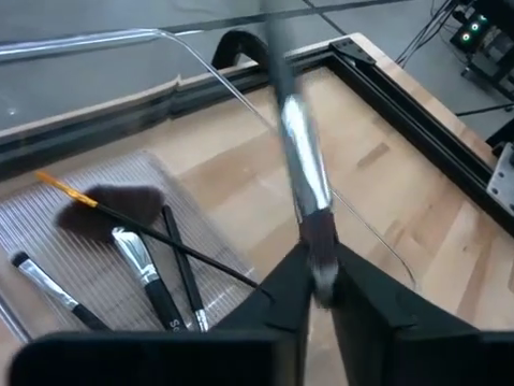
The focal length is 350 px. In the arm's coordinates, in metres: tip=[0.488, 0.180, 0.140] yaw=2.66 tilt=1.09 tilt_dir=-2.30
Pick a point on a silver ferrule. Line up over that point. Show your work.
Silver ferrule: pixel (300, 171)
Where the gripper would land: (320, 256)
Offset right in the picture ≈ -0.015 m
Offset up in the picture ≈ 0.017 m
Picture right, in the arm's axes = (cos(yaw), sin(yaw)) = (cos(2.66), sin(2.66)) = (-0.886, 0.463)
Picture up, in the arm's axes = (-sin(yaw), cos(yaw)) = (-0.463, -0.886)
Move = offset right × picture right + offset up × picture up = -0.015 × (-0.886, 0.463) + 0.017 × (-0.463, -0.886) = (0.005, -0.022) m
Goal = tip + move = (0.488, 0.180) + (0.005, -0.022) = (0.493, 0.158) m
Distance to move = √(0.005² + (-0.022)²) = 0.023 m
Lined up already (within 0.02 m)? 0.023 ≥ 0.02, so no
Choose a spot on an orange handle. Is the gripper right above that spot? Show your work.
Orange handle: pixel (73, 193)
Where the gripper would land: (320, 256)
Offset right in the picture ≈ -0.106 m
Offset up in the picture ≈ 0.091 m
Picture right, in the arm's axes = (cos(yaw), sin(yaw)) = (cos(2.66), sin(2.66)) = (-0.886, 0.463)
Picture up, in the arm's axes = (-sin(yaw), cos(yaw)) = (-0.463, -0.886)
Move = offset right × picture right + offset up × picture up = -0.106 × (-0.886, 0.463) + 0.091 × (-0.463, -0.886) = (0.052, -0.130) m
Goal = tip + move = (0.488, 0.180) + (0.052, -0.130) = (0.540, 0.050) m
Distance to move = √(0.052² + (-0.130)²) = 0.140 m
Lined up (within 0.02 m)? 0.140 ≥ 0.02, so no
